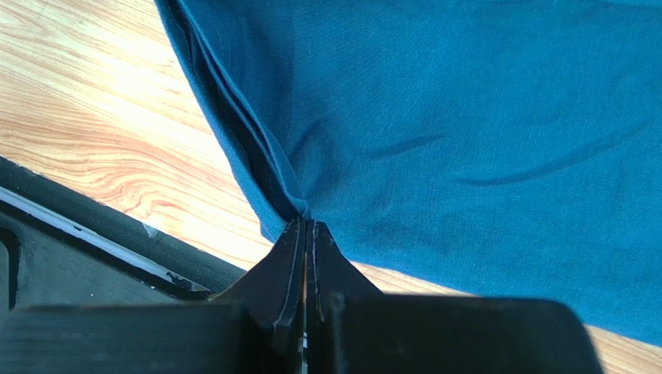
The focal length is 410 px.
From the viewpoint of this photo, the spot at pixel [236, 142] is 17.1 cm away.
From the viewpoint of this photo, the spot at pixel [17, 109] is 21.0 cm away.
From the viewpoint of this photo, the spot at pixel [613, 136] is 15.1 cm away.
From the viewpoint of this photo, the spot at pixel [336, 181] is 17.8 cm away.
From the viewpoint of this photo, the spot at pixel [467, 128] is 16.0 cm away.
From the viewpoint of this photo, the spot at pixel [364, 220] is 18.1 cm away.
